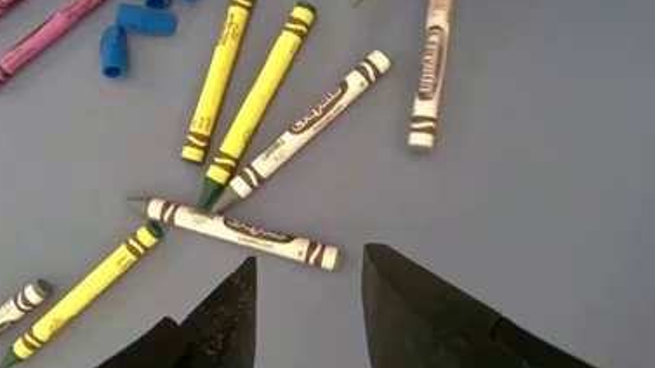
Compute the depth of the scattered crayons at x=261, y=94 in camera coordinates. 9 inches
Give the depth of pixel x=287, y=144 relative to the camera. 9 inches
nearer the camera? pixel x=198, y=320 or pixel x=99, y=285 Pixel x=198, y=320
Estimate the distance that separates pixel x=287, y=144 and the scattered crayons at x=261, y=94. 1 inch
